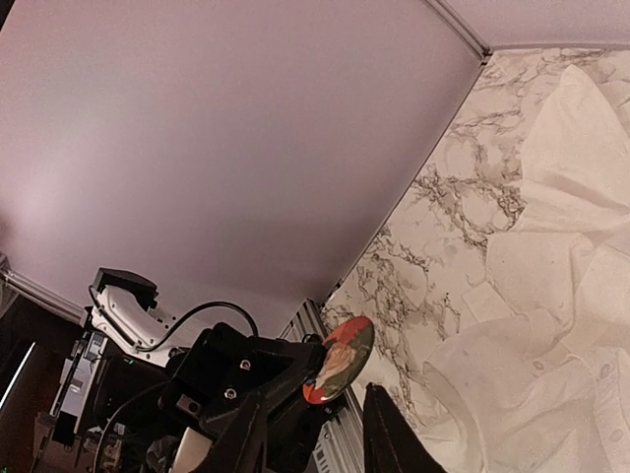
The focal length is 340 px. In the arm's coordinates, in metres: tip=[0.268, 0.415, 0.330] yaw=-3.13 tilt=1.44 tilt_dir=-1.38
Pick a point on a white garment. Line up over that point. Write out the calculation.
White garment: pixel (533, 383)
Going straight down, the gripper lands at: (543, 440)
Error right in the image ≈ 0.010 m (measured parallel to the ground, though from here the point appears left of the landing spot)
Error up in the image ≈ 0.044 m
Image right, in the arm's axes = (cos(yaw), sin(yaw)) = (cos(-3.13), sin(-3.13)) = (-1.000, -0.012)
Image up, in the arm's axes = (-sin(yaw), cos(yaw)) = (0.012, -1.000)
Move = error right × image right + error up × image up = 0.010 × (-1.000, -0.012) + 0.044 × (0.012, -1.000) = (-0.009, -0.044) m
New position = tip + move = (0.268, 0.415) + (-0.009, -0.044) = (0.259, 0.371) m
Length of the move = √((-0.009)² + (-0.044)²) = 0.045 m
Lined up before the move (within 0.02 m)? 0.045 ≥ 0.02, so no
